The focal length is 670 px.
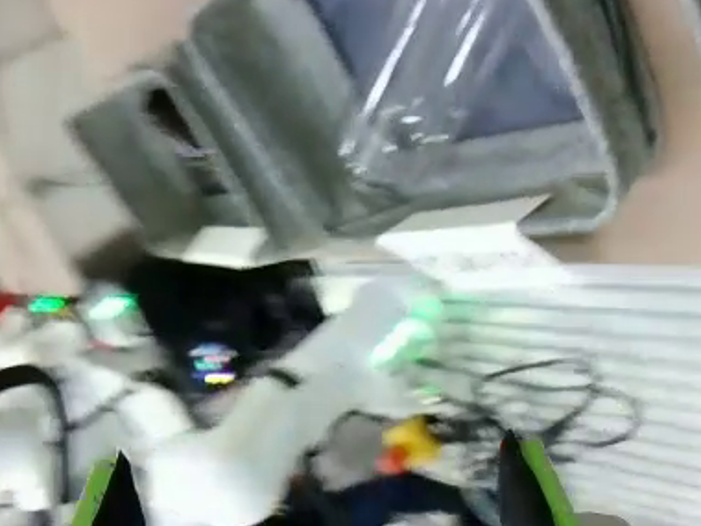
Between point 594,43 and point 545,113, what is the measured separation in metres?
0.106

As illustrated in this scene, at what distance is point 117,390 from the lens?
2.057 metres

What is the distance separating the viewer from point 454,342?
2.855 ft

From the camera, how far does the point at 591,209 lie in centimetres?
37.1

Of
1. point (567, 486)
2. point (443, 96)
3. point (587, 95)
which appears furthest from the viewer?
point (567, 486)

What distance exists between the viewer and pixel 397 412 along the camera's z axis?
937 mm

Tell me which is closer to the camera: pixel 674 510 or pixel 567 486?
pixel 674 510

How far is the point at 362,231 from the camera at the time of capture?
0.527m

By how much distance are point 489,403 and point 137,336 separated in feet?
3.841

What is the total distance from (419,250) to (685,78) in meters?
0.226

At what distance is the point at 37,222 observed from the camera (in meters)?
1.587

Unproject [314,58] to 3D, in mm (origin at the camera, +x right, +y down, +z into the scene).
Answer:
(-28, -169, 540)

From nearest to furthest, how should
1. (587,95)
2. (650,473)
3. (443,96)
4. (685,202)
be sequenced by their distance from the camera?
(587,95) < (685,202) < (443,96) < (650,473)

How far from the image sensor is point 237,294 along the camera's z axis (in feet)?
6.667

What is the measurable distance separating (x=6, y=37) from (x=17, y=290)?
1.000m

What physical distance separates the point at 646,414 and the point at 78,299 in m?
1.492

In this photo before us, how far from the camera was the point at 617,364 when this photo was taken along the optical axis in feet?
2.273

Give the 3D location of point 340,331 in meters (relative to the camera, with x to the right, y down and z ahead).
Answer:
(-0.013, 0.090, 0.893)

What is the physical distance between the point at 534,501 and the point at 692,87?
0.324 metres

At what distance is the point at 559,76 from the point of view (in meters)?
0.411

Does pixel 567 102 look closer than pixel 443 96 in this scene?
Yes

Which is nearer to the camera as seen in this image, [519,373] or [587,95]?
[587,95]

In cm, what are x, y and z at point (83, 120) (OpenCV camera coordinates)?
(-31.4, -17.4, 75.1)
